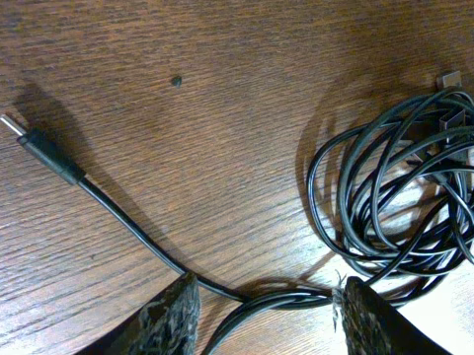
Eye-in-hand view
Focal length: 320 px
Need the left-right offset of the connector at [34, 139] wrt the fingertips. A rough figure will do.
Something like 8 centimeters to the left.
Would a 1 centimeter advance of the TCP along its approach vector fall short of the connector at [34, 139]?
yes
